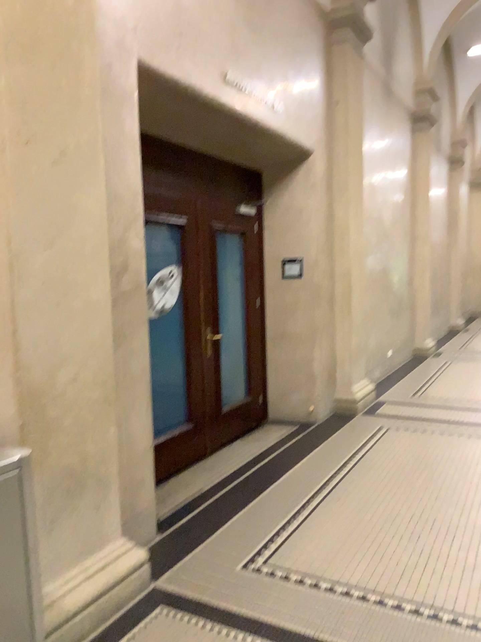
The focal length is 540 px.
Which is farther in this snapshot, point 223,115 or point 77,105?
point 223,115

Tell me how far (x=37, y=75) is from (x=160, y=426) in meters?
2.65

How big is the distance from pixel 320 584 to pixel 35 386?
1653 millimetres

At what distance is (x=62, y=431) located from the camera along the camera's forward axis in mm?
2287

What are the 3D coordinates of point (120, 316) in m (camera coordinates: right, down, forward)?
(-0.64, -0.02, 2.85)

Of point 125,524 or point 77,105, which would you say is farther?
point 125,524

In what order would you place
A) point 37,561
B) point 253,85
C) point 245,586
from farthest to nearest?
point 253,85 > point 245,586 > point 37,561

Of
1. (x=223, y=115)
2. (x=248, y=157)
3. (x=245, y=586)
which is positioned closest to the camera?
(x=245, y=586)

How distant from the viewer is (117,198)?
2836 mm

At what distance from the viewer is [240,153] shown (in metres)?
4.72

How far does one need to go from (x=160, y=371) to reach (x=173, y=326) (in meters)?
0.37

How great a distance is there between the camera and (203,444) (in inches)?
181

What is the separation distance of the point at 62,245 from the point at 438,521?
2.67 meters

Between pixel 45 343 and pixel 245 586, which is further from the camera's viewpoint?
pixel 245 586

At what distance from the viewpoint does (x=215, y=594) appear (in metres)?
2.56

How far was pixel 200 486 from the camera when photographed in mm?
3893

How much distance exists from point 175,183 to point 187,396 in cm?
172

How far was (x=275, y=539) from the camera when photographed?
3.09 m

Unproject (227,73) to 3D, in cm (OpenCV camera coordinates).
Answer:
(-10, -178, 387)

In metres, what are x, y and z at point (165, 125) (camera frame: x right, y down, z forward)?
(-0.54, -1.37, 3.78)

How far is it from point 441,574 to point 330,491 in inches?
45.4

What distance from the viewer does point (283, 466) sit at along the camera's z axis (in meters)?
4.28

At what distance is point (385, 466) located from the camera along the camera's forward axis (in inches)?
165
